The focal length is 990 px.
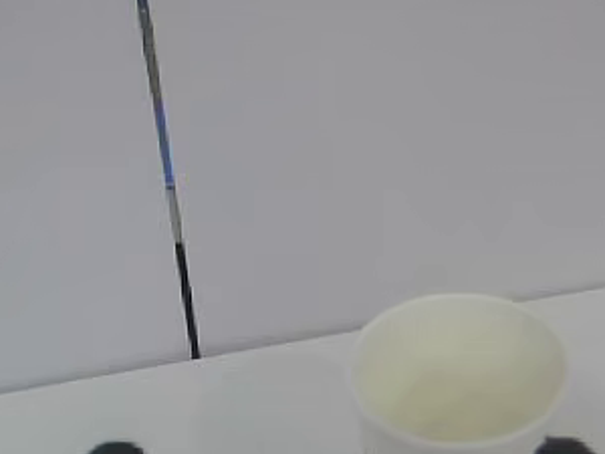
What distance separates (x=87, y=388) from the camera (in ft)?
1.809

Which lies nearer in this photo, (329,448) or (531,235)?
(329,448)

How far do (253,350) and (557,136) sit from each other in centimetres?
20.8

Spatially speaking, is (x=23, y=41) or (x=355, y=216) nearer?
(x=23, y=41)

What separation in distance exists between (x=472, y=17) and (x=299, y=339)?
211 millimetres

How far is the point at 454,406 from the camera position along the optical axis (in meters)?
0.434

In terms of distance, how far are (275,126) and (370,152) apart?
0.054 m

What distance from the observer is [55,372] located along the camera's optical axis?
1.821 ft

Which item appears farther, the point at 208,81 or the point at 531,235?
the point at 531,235

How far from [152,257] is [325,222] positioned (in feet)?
0.310

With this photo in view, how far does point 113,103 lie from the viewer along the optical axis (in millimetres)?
473

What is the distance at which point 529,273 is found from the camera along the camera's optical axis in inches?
23.12

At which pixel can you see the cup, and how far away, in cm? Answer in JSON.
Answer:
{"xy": [462, 448], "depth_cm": 34.5}

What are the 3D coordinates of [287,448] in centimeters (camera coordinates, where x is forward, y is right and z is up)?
(50.5, -0.8, -11.4)

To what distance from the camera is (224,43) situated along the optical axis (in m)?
0.467

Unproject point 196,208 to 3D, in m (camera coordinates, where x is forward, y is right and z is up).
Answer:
(0.515, -0.055, 0.009)

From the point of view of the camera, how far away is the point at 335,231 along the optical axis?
540 millimetres

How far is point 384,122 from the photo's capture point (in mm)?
508
